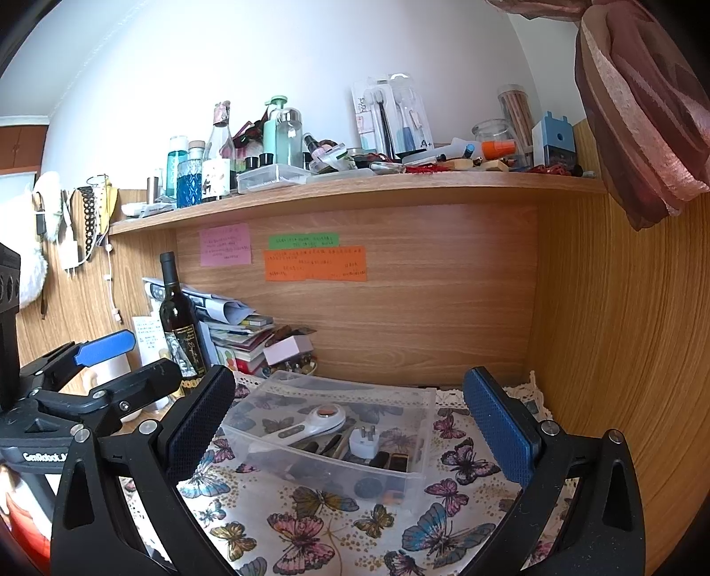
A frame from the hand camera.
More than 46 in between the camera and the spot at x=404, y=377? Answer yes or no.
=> no
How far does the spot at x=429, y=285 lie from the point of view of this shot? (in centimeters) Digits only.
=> 46.1
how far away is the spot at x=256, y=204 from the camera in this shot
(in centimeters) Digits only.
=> 27.5
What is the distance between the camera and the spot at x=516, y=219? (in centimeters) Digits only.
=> 39.0
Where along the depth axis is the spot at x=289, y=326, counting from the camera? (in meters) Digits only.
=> 0.520
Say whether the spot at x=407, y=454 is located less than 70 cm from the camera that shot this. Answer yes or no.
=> yes
